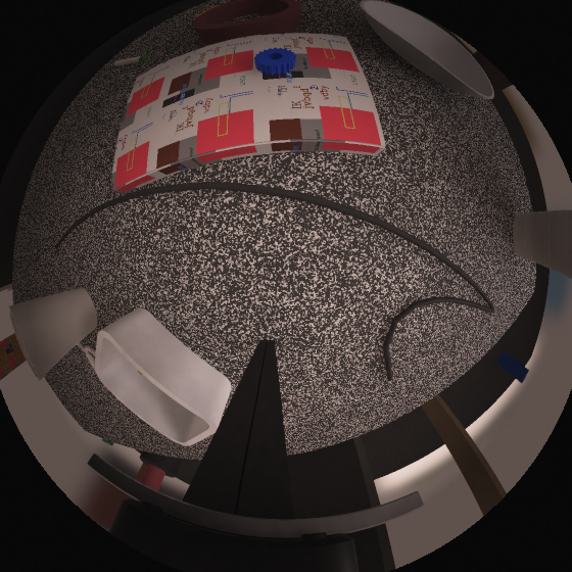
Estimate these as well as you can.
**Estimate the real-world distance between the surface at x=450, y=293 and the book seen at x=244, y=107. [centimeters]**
19

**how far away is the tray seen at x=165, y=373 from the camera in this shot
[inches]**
4

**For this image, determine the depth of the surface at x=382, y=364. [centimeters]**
13

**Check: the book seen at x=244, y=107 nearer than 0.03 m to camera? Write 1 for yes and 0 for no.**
0

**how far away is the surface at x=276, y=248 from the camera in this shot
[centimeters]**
10

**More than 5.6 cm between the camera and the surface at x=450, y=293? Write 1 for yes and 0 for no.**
1

